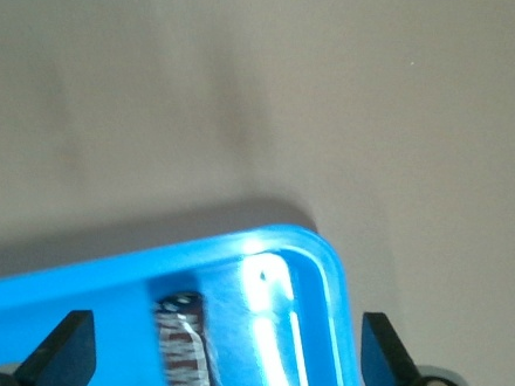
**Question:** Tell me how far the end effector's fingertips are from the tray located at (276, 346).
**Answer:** about 124 mm

